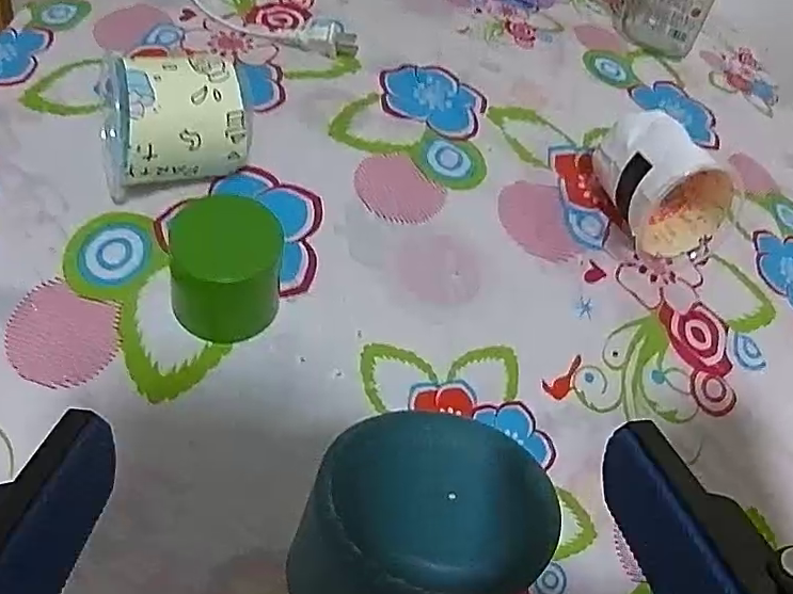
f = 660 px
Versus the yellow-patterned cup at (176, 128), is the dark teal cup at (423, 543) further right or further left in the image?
right
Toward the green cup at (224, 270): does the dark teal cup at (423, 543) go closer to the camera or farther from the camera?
farther
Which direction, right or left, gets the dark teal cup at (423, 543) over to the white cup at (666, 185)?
right
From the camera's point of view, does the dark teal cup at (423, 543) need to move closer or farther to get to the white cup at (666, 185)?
farther
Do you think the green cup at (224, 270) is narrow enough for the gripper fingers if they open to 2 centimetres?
no
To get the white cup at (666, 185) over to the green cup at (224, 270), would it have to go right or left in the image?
left
